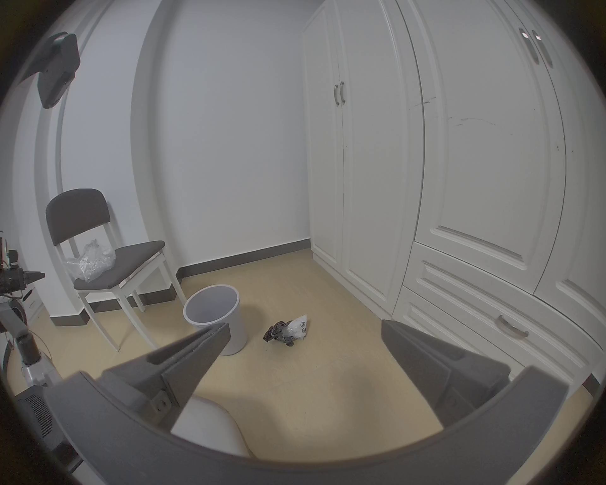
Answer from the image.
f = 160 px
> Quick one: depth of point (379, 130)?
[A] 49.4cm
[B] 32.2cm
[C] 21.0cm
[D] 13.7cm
A
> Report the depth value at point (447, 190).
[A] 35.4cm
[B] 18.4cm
A
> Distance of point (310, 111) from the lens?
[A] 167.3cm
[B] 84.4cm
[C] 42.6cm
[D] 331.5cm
B
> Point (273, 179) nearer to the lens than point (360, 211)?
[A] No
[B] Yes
A
